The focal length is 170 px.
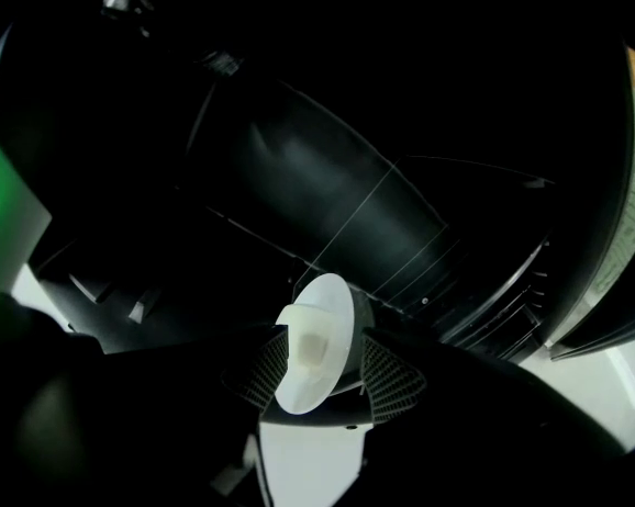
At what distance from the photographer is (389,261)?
421 millimetres

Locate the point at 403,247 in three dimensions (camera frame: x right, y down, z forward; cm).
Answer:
(21.8, -1.5, 38.9)

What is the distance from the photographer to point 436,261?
41.8 cm

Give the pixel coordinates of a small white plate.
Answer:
(315, 346)

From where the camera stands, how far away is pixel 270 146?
27.1cm

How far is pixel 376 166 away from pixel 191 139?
38.1 cm

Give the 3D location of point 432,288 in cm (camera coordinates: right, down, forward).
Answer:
(38.5, 11.9, 48.5)

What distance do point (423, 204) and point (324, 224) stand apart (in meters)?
0.228

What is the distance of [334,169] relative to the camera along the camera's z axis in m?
0.294

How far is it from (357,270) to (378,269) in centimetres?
5.8

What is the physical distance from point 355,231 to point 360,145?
0.598 ft

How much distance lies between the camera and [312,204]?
0.339 meters

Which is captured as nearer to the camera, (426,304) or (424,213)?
(424,213)

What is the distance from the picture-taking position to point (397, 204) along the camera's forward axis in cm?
32.6

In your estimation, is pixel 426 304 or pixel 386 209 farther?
pixel 426 304

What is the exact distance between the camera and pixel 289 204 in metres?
0.341

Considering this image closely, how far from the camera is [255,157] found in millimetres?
283

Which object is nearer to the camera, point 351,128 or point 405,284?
point 351,128
